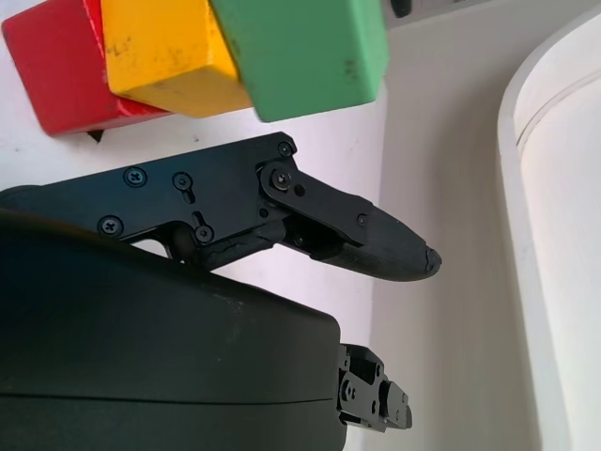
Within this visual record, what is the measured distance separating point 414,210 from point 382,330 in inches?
12.06

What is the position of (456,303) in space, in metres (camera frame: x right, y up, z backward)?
(0.319, -0.167, -0.789)

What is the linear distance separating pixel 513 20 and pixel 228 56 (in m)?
1.184

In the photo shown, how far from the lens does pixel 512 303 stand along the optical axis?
685 millimetres

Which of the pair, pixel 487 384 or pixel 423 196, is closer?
pixel 487 384

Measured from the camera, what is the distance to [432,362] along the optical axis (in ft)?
2.452

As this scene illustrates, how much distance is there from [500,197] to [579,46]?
410 millimetres

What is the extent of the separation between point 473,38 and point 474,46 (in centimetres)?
2.9

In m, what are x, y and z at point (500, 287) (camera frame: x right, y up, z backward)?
(0.405, -0.131, -0.772)

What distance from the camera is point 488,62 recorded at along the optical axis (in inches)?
39.35

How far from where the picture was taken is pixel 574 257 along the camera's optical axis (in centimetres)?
75.8

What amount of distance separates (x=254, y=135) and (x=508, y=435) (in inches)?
27.13

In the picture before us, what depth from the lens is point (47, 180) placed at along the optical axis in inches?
6.51

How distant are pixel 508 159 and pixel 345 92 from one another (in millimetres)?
733

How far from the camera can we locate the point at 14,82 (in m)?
0.155

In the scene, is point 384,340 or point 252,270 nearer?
point 252,270

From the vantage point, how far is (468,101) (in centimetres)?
98.4

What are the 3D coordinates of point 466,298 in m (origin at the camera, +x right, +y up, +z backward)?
(0.339, -0.155, -0.789)

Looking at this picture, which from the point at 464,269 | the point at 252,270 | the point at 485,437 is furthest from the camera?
the point at 464,269

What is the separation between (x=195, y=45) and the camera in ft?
0.401

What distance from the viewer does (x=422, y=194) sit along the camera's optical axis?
0.931 meters

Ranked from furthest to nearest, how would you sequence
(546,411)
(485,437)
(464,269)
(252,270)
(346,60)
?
(464,269) > (485,437) > (546,411) > (252,270) > (346,60)

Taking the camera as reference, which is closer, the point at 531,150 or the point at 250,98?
the point at 250,98
